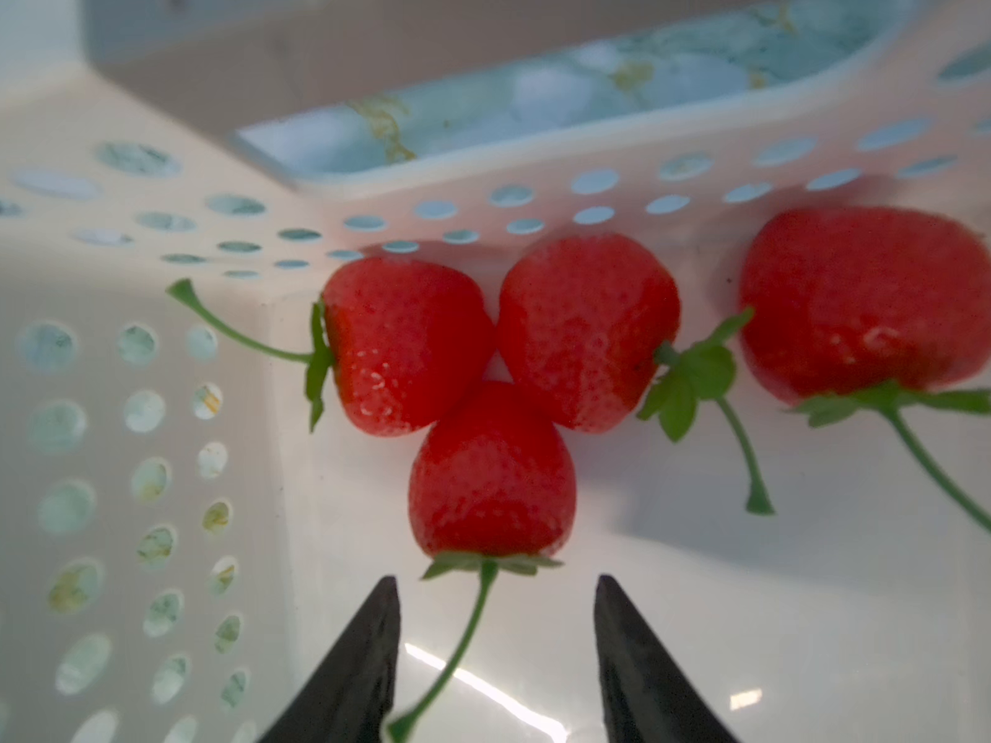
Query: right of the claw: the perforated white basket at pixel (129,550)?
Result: no
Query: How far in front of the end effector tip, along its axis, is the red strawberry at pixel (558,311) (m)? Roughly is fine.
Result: approximately 0.03 m
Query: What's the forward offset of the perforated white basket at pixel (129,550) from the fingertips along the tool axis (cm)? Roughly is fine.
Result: approximately 1 cm
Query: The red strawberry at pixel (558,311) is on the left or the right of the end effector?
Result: right
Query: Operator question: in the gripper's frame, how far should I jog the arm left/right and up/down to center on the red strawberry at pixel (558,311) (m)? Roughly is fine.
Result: right by 0.02 m and up by 0.05 m
